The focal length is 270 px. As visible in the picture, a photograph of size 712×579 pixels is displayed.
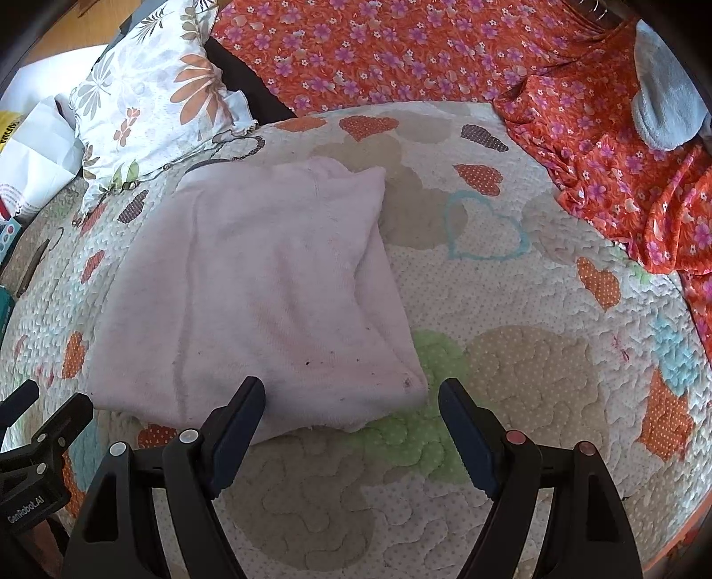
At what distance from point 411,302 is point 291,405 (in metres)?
0.109

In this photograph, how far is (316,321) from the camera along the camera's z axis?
143 mm

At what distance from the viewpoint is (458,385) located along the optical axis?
10.0 centimetres

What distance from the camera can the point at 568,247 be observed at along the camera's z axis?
0.657 ft

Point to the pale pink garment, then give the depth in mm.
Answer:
(262, 294), 151 mm

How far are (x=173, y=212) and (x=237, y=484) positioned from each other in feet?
0.661

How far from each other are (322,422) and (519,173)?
343 millimetres

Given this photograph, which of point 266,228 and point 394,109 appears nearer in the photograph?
point 266,228

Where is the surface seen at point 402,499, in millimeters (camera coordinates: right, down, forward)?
(27, 102, 116)

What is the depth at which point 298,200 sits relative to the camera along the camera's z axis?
0.189m

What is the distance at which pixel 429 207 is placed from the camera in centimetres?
24.1

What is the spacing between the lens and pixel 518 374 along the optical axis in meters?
0.149

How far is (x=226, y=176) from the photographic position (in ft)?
0.718

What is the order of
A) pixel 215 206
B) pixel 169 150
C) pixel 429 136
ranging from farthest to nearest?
pixel 169 150 → pixel 429 136 → pixel 215 206

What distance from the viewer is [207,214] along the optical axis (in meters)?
0.178

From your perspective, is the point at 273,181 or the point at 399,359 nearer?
the point at 399,359

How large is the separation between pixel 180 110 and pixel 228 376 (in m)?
0.463

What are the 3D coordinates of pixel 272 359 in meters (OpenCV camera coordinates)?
(-0.040, 0.027, 0.130)
